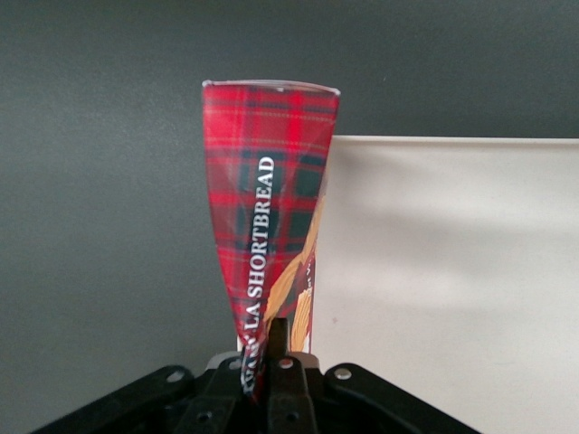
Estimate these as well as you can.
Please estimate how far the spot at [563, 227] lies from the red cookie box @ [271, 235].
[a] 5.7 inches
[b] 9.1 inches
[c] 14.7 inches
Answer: [b]
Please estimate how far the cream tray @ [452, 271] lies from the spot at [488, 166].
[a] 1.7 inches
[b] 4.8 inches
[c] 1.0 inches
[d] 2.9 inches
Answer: [d]
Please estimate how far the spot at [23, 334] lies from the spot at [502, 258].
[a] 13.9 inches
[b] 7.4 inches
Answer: [a]
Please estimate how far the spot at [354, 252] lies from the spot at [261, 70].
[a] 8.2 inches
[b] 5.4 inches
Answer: [b]
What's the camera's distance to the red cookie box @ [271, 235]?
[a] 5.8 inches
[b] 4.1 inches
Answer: [b]
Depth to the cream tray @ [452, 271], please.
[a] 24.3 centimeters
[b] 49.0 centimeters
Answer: [a]
